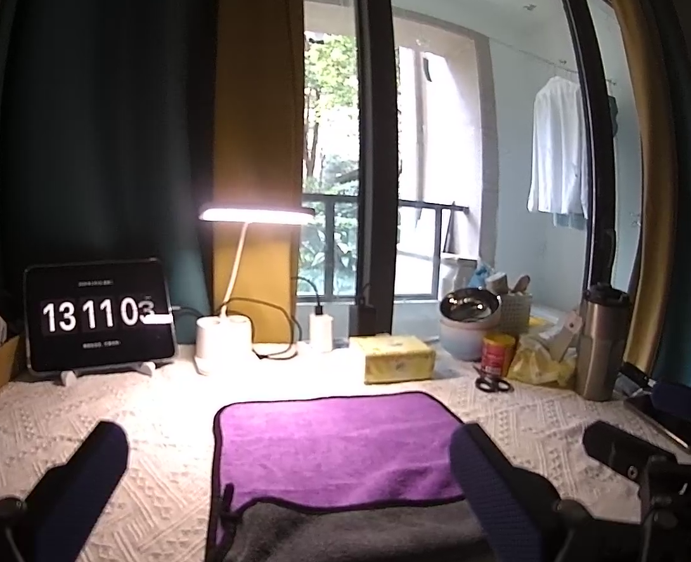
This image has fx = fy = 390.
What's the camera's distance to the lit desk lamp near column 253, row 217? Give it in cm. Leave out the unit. 50.3
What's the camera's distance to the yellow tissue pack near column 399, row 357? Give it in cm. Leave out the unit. 58.8
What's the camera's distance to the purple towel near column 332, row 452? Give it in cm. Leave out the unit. 38.2
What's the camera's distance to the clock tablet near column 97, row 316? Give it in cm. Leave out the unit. 52.6
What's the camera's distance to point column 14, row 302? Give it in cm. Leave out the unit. 51.0
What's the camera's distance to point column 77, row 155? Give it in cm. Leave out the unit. 52.6
